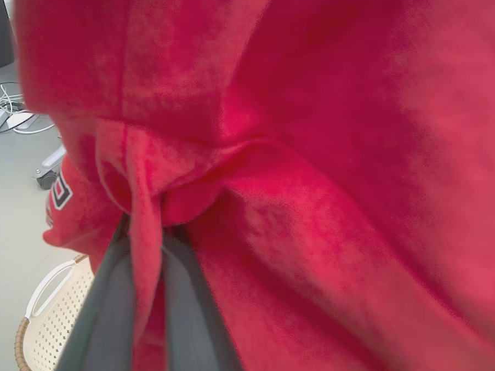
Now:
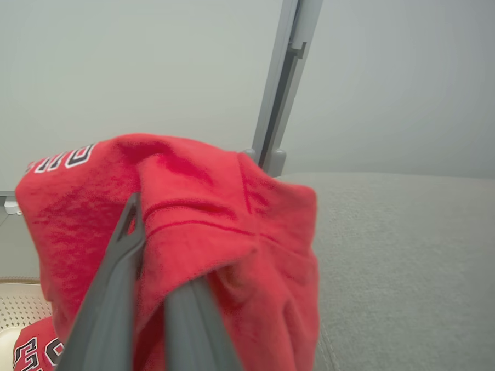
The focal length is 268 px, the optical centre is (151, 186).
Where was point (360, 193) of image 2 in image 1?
out of view
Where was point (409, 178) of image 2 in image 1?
out of view
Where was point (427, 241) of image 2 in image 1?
out of view
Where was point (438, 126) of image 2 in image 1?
out of view
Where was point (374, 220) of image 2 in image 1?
out of view
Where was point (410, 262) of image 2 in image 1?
out of view
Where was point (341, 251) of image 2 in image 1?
out of view
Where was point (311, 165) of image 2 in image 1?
out of view
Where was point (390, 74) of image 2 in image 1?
out of view
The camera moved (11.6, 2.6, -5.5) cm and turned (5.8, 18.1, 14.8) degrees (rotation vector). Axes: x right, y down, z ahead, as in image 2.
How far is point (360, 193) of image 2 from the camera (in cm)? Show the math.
In image 1: out of view, so can't triangulate
Estimated depth ≈ 36.6 cm
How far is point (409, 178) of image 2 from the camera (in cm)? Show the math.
In image 1: out of view, so can't triangulate
Estimated depth ≈ 40.8 cm
